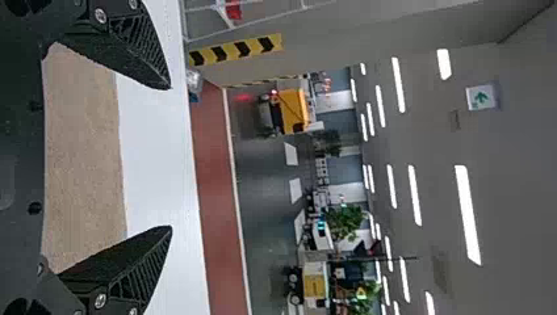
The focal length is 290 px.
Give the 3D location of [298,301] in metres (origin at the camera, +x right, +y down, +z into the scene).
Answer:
(0.280, 2.532, 4.951)

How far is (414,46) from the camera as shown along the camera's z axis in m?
2.476

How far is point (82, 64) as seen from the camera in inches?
12.44

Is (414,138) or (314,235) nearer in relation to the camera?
(414,138)

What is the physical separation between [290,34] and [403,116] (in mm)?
4882

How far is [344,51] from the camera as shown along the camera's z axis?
242.5 cm

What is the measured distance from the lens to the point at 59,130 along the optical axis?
0.280m

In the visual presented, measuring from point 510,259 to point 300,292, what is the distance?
327.6 centimetres

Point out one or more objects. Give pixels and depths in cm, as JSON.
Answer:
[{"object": "white sign", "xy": [481, 97], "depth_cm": 269.2}]

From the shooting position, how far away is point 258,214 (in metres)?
4.041

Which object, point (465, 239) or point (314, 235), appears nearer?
point (465, 239)

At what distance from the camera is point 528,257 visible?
2574 millimetres

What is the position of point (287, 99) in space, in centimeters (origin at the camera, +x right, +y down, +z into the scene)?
(7.0, -94.3, 470.4)

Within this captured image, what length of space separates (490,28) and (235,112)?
2.694 meters

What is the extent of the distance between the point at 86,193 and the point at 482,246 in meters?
4.159

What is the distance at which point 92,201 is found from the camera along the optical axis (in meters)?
0.305

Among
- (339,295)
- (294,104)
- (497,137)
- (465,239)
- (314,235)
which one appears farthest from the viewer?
(339,295)

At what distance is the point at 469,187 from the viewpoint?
352.8cm
